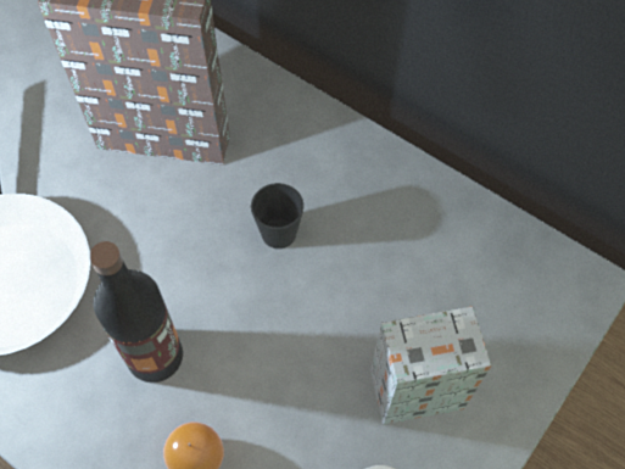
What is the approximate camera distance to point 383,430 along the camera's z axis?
102.1cm

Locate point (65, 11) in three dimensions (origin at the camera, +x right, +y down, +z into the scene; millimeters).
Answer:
(-293, -264, 951)

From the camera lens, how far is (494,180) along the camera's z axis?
1.23 meters

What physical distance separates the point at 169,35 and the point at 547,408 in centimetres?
66.2

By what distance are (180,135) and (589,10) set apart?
0.56 metres

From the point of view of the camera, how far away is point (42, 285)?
43.54 inches

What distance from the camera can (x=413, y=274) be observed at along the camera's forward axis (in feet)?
3.68

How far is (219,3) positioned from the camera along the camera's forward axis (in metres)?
1.33

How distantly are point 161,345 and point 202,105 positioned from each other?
32.9 cm

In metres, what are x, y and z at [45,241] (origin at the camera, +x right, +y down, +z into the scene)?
(-0.379, 0.010, 1.138)

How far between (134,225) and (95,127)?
15.5cm

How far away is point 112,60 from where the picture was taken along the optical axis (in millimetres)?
1020

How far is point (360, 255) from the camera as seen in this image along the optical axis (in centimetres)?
113.6

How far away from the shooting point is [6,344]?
1.07 metres

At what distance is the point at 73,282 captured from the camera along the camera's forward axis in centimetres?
110.9

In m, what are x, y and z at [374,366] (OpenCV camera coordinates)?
(0.078, 0.165, 1.013)

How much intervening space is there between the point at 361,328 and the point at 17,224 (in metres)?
0.51
